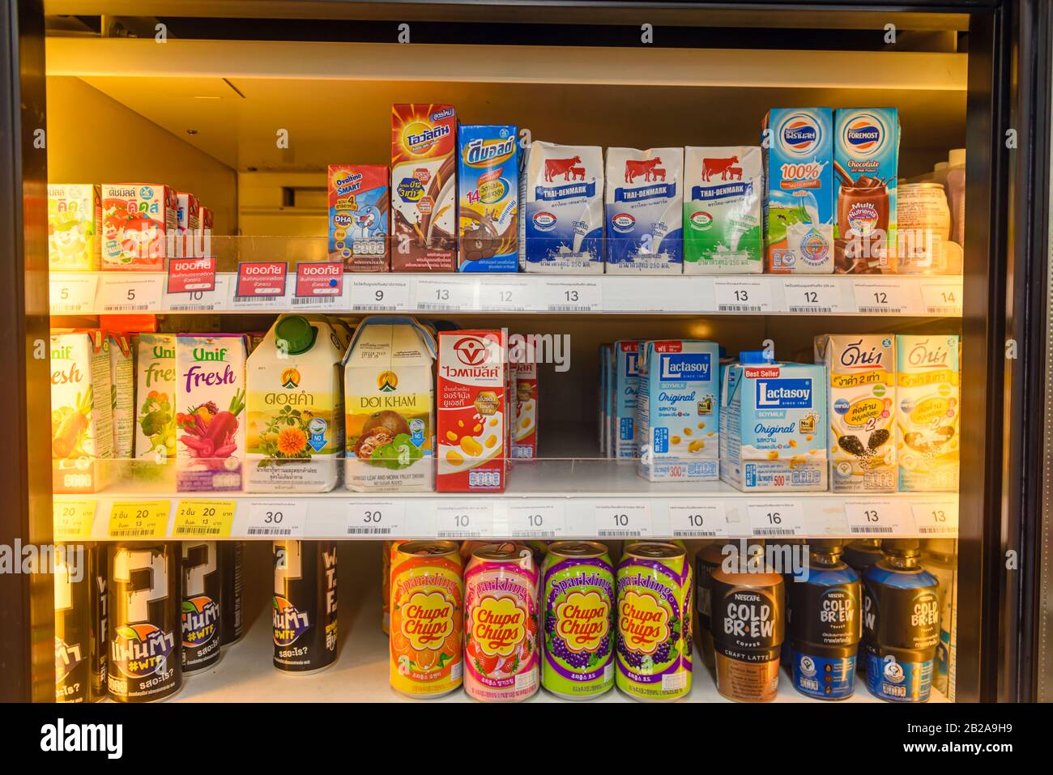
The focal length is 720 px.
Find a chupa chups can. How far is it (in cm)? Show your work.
Location: (653, 623)
Opposite edges: (653, 544), (653, 698)
Size in the image = 698 - 544 = 154 px
Actual size ≈ 12.5 cm
Depth = focal length * actual size / size in the image = 720 * 12.5 / 154 = 58.4 cm
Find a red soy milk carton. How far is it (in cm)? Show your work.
Location: (473, 410)
Opposite edges: (471, 491), (473, 330)
Size in the image = sqrt((473 - 471)^2 + (491 - 330)^2) = 161 px
Actual size ≈ 13.1 cm
Depth = focal length * actual size / size in the image = 720 * 13.1 / 161 = 58.6 cm
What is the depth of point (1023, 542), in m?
0.499
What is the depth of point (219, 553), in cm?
65.3
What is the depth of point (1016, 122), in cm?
49.6
